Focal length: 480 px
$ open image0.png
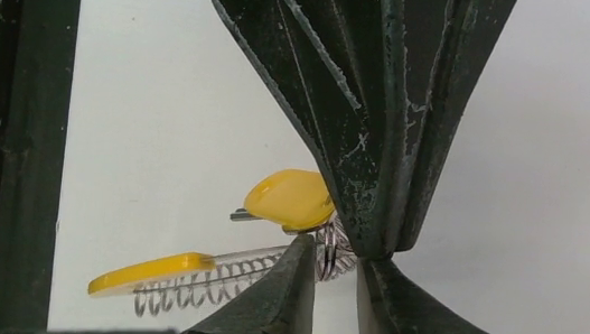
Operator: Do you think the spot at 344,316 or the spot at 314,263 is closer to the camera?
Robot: spot at 314,263
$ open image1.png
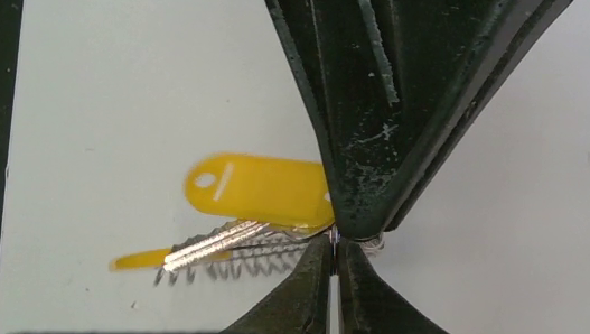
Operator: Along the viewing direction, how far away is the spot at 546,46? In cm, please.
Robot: 49.0
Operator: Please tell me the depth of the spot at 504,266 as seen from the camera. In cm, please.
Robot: 42.0
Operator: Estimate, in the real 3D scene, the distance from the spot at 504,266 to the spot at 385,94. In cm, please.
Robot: 36.9
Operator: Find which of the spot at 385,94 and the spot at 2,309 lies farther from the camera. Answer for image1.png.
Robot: spot at 2,309
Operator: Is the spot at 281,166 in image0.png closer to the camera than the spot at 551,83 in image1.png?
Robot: Yes.
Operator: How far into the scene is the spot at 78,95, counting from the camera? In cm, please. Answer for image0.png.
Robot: 30.8
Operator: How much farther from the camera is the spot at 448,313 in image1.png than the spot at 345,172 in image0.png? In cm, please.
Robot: 27.5
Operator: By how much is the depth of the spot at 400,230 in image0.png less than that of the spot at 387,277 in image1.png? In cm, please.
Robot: 25.8
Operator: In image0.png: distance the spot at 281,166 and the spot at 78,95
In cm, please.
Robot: 13.2
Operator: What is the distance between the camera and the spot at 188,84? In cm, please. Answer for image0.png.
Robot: 32.7
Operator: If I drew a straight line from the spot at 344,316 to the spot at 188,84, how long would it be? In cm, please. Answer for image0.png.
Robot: 18.7
